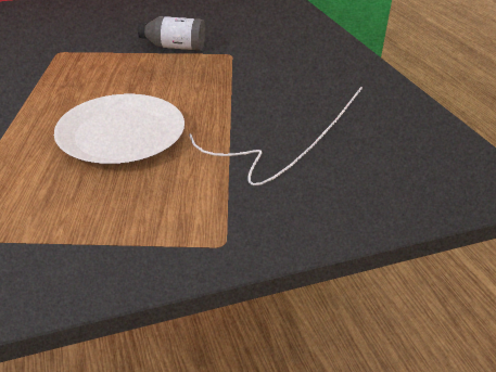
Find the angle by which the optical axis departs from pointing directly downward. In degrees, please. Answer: 51°
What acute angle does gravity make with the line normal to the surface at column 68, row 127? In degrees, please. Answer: 27°
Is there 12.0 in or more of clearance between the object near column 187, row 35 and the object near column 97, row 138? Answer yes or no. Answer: No
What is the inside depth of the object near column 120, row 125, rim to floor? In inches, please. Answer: 0.5 in
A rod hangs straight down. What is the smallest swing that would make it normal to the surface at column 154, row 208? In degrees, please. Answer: 0°
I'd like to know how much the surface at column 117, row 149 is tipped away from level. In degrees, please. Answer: 0°
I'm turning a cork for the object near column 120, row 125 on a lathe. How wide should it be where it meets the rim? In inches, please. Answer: 7.4 in
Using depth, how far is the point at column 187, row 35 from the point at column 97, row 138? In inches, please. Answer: 12.8 in
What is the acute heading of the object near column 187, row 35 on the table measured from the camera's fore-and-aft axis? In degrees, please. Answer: 83°
